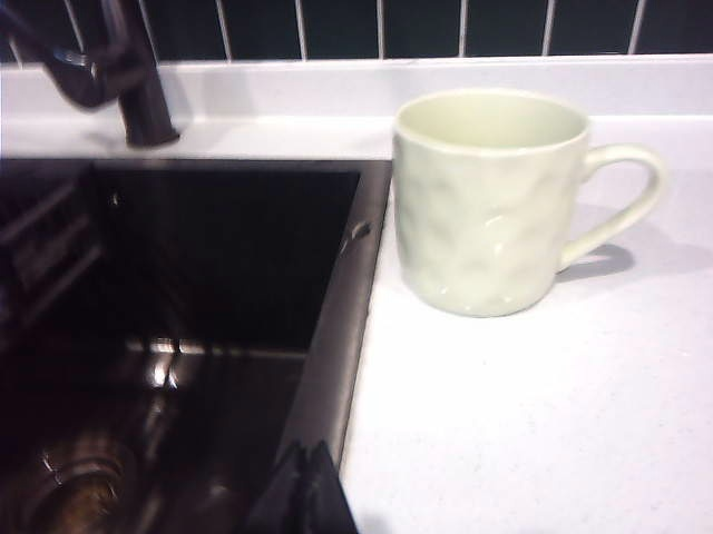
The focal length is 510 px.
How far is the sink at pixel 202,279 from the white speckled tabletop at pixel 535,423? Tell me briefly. Straight line: 35.6 cm.
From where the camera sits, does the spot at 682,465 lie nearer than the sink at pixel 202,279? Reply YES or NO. YES
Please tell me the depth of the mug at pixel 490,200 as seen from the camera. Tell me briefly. I'd estimate 21.6 cm.
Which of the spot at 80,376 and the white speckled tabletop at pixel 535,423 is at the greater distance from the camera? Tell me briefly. The spot at 80,376 is farther.
